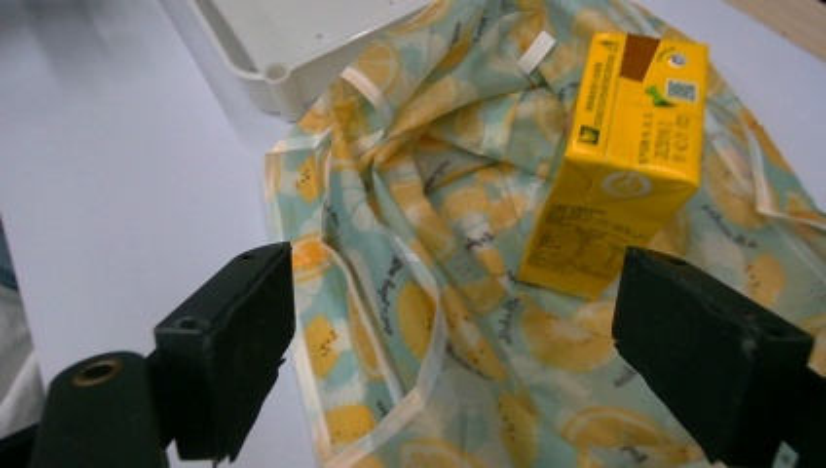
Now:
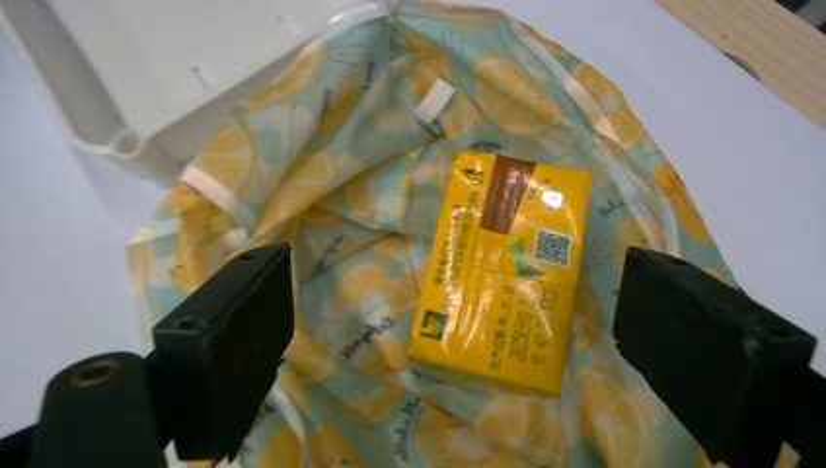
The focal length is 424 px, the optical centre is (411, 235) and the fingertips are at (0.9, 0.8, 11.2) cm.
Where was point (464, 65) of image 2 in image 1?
[568, 15]
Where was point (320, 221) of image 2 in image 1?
[429, 148]
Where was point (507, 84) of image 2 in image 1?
[605, 32]
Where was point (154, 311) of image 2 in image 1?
[282, 212]
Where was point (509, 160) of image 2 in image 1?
[638, 36]
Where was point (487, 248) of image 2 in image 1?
[627, 90]
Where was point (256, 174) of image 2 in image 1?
[399, 80]
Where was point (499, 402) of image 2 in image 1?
[594, 308]
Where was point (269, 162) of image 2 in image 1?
[410, 73]
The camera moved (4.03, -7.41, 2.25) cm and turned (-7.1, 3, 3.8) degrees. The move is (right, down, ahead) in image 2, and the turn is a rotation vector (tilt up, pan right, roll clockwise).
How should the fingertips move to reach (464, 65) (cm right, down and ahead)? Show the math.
Match in image 1: (568, 15)
Lens distortion: small
With the camera's turn undone = (568, 15) rotated by (7.1, -3, -3.8) degrees = (537, -62)
Parallax in y = -62 - 65 = -127 px
Pixels from centre = -62 - 235 = -297 px
Depth = (focal length * move down - pixels from centre * move ahead) / parallax = (424 * (-7.41) - (-297) * 2.25) / (-127) = (-3141.84 - (-668.25)) / (-127) = -2473.59 / (-127) = 19.5 cm
Right of the camera = (x - centre x) * depth / focal length = (464 - 411) * 19.5 / 424 = 2.4 cm
Down from the camera = (y - centre y) * depth / focal length = (65 - 235) * 19.5 / 424 = -7.8 cm
From the fingertips = (right, down, depth) - fingertips = (2.4, -7.8, 19.5) - (0.9, 0.8, 11.2) = (1.5, -8.6, 8.3) cm
Between the fingers? no
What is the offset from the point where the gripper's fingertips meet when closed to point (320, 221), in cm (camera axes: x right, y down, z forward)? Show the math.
Match in image 1: (429, 148)
Lens distortion: small
With the camera's turn undone = (429, 148) rotated by (7.1, -3, -3.8) degrees = (399, 91)
Parallax in y = 91 - 221 = -130 px
Pixels from centre = 91 - 235 = -144 px
Depth = (focal length * move down - pixels from centre * move ahead) / parallax = (424 * (-7.41) - (-144) * 2.25) / (-130) = (-3141.84 - (-324)) / (-130) = -2817.84 / (-130) = 21.7 cm
Right of the camera = (x - centre x) * depth / focal length = (320 - 411) * 21.7 / 424 = -4.7 cm
Down from the camera = (y - centre y) * depth / focal length = (221 - 235) * 21.7 / 424 = -0.7 cm
From the fingertips = (right, down, depth) - fingertips = (-4.7, -0.7, 21.7) - (0.9, 0.8, 11.2) = (-5.6, -1.5, 10.5) cm
Between the fingers? no
